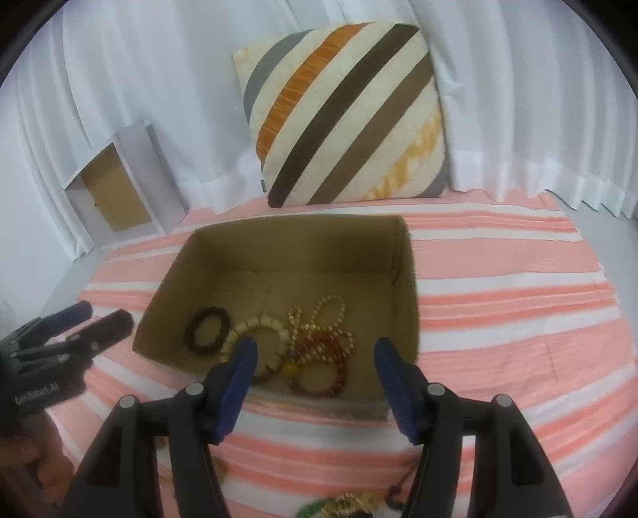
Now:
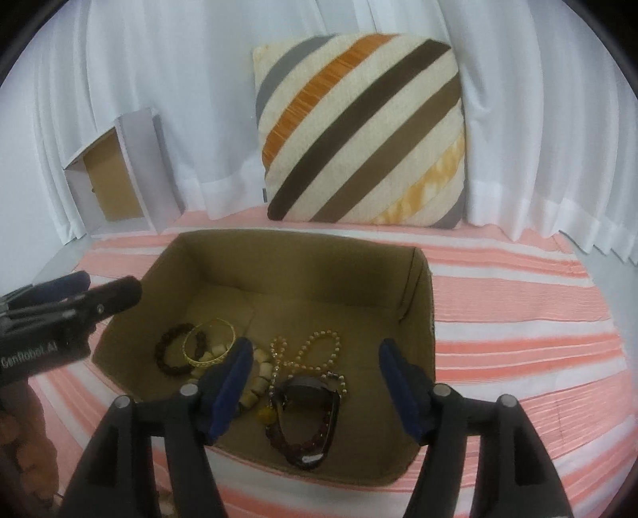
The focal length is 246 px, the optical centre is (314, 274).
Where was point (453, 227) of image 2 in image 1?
[439, 195]
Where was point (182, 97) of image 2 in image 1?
[173, 106]
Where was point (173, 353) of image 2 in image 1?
[201, 335]
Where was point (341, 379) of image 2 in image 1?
[349, 335]
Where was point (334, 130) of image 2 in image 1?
[319, 121]
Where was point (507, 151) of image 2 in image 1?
[482, 120]
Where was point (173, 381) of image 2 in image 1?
[204, 358]
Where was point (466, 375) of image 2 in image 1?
[456, 323]
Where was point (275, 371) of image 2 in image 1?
[294, 335]
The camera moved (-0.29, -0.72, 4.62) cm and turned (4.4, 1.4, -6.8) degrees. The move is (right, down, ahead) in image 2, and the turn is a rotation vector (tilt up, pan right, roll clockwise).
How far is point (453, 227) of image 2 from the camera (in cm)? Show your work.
Match in image 1: (439, 195)
Lens distortion: too large to triangulate
Depth by eye ≈ 39.0 cm
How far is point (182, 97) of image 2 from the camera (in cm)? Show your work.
Match in image 1: (173, 106)
Lens distortion: too large to triangulate
Depth by eye ≈ 36.8 cm
